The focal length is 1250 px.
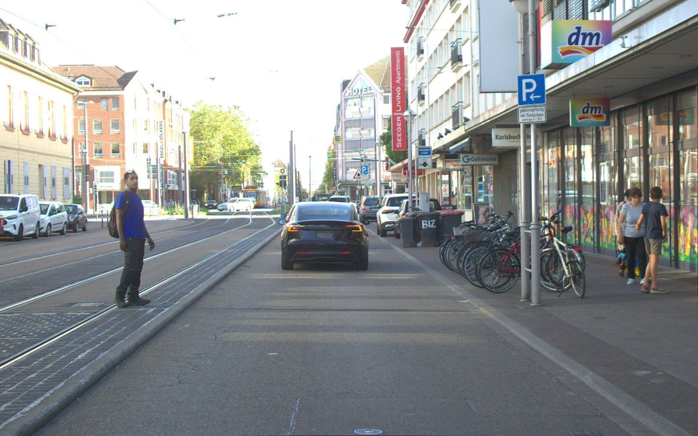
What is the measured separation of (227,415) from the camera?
893 centimetres

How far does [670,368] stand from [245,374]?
383 cm

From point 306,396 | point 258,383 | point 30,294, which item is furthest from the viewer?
point 30,294

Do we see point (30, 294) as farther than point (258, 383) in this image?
Yes

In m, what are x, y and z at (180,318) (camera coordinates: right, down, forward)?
(-2.07, 1.29, 15.46)

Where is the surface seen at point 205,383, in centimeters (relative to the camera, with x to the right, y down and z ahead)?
(-119, 141, 1045)

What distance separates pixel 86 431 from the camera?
830cm

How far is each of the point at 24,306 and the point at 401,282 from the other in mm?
7888

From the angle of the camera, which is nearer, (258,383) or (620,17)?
(258,383)

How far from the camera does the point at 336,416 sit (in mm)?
9031

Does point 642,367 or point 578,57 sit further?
point 578,57

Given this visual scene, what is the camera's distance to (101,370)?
10693mm

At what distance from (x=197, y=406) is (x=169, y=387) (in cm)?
101

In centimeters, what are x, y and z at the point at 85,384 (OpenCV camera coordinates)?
(-208, 135, 993)

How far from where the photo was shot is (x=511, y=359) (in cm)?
1224

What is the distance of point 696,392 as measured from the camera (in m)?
9.89

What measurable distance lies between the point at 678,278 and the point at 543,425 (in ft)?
42.0

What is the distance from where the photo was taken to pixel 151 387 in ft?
33.7

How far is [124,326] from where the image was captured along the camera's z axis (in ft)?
48.0

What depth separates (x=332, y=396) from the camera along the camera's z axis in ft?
32.1

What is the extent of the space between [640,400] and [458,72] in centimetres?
5397

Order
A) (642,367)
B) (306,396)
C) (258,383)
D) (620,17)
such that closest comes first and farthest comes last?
(306,396) → (258,383) → (642,367) → (620,17)

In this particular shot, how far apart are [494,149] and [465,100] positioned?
717 inches
